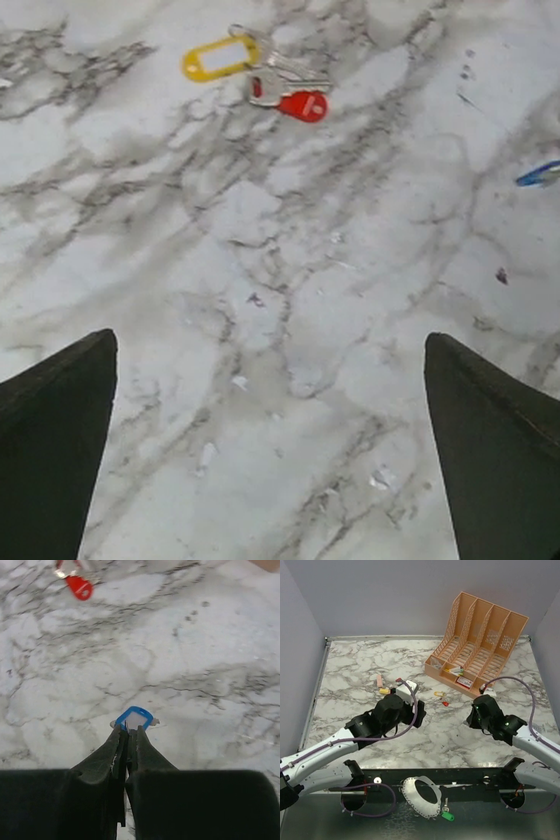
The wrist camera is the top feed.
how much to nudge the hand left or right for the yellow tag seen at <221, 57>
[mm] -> left by 40
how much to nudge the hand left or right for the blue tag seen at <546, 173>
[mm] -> right by 170
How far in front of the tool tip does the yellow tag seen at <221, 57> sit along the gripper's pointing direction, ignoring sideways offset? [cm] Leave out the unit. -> 25.9
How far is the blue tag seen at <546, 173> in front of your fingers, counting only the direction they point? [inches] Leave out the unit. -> 8.5
